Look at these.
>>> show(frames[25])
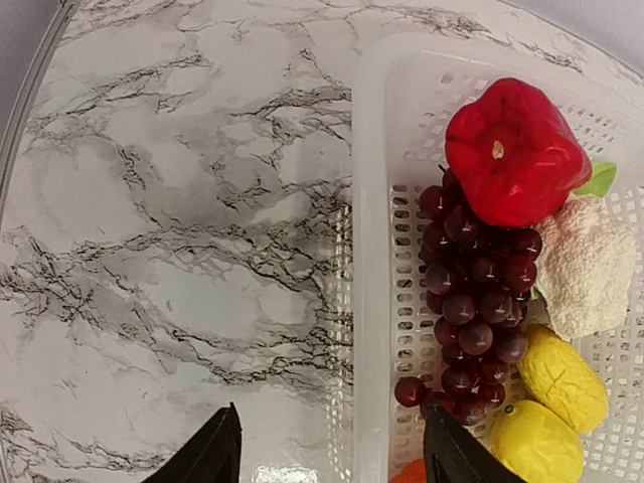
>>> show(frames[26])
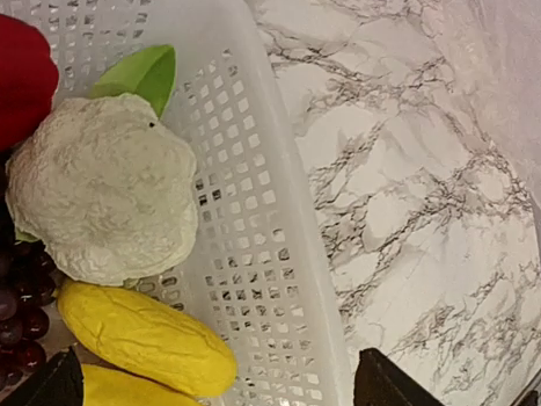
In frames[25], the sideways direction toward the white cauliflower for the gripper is right.
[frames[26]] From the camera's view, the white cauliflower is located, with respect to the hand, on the left.
